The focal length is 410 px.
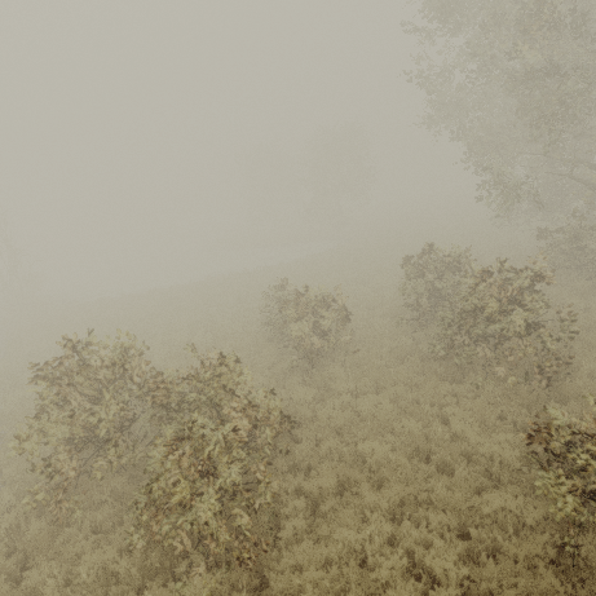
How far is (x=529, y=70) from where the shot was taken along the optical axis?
13.8 metres

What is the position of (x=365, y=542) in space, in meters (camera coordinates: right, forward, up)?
(1.02, 6.90, -3.84)

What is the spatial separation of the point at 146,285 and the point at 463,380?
99.4 ft

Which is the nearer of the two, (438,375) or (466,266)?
(438,375)

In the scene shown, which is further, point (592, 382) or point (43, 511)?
point (592, 382)

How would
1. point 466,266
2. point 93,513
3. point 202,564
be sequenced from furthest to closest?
point 466,266
point 93,513
point 202,564

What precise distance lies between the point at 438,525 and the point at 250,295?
57.7 feet

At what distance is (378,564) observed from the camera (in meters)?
6.51

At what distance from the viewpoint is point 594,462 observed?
5.87 m

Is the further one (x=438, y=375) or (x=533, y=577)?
(x=438, y=375)

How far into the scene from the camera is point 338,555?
22.0 ft

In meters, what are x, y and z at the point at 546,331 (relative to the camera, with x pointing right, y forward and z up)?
(5.54, 9.95, -0.72)

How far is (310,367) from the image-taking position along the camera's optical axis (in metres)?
12.7

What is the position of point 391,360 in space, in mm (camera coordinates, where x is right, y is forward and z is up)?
(2734, 12925, -1832)

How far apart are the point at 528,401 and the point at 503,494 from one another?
10.0 feet

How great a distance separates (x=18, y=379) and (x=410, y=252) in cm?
2293

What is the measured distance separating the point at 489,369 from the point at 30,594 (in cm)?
1086

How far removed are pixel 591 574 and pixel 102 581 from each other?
23.6 ft

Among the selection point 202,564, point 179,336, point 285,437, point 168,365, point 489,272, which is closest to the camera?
point 202,564

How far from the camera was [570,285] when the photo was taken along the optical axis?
1624cm

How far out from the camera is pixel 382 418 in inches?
378

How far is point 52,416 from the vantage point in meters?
7.53

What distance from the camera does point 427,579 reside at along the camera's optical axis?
6366 mm
